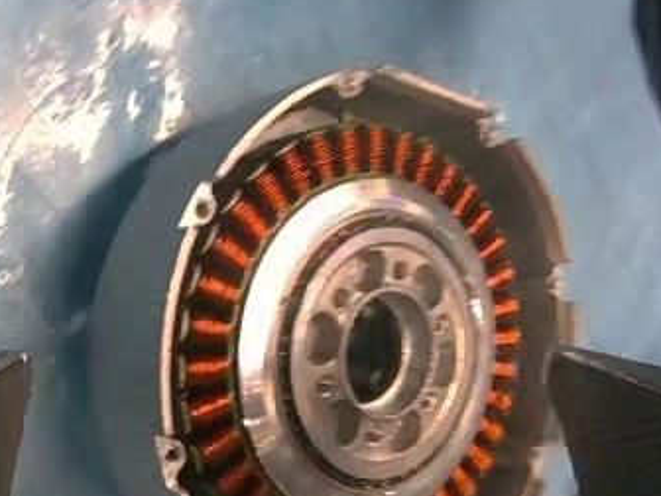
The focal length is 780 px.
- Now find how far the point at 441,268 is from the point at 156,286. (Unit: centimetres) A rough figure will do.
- 6 centimeters
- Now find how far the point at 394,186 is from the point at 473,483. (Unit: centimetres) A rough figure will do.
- 6 centimeters
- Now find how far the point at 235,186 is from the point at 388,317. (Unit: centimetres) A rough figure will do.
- 4 centimeters
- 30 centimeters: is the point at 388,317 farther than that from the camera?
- Nope
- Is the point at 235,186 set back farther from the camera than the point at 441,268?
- Nope
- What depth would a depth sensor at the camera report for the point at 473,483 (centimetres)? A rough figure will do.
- 15 centimeters
